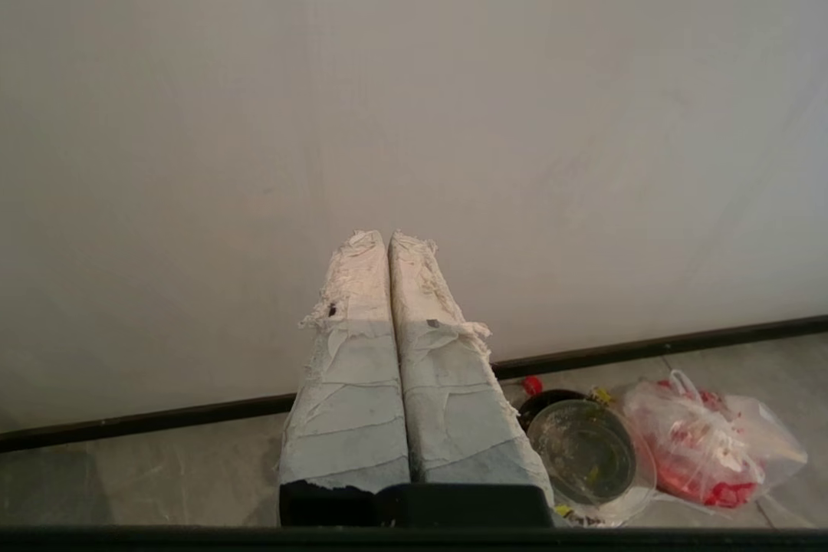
[request] Could a parallel gripper set to 40 cm close around the trash bag? Return a boolean.
[reply] true
